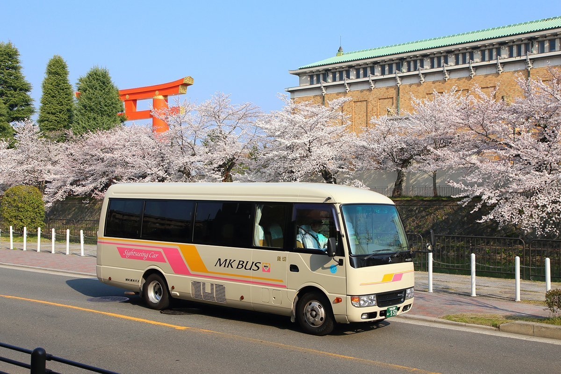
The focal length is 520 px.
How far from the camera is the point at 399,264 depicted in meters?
9.26

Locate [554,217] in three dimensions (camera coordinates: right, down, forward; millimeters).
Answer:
(10869, 1214, 20750)

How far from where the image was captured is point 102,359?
24.2ft

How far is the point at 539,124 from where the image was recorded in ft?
76.4

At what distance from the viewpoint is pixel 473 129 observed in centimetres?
2503

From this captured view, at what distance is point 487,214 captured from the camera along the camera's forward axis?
25953 mm

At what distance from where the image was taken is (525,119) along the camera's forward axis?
23.9 metres

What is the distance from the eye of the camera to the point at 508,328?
951 centimetres

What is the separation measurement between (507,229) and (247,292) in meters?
19.5

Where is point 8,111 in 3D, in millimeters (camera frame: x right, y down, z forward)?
(-30691, -8577, 59094)

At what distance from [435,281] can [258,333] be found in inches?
346

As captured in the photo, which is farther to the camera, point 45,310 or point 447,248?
point 447,248

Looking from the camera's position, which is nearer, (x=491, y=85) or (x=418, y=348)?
(x=418, y=348)

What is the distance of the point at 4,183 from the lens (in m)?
42.8

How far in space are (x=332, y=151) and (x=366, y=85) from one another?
36.4 metres

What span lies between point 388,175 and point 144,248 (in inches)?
1057

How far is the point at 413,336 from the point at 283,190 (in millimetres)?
3452

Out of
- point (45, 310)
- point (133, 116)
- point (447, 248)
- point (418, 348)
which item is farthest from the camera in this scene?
point (133, 116)

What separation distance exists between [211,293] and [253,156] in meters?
23.4

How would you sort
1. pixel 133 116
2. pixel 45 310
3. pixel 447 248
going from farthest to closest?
pixel 133 116
pixel 447 248
pixel 45 310

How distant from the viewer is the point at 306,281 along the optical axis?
357 inches

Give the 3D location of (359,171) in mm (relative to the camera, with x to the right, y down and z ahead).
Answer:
(5451, -1051, 36219)
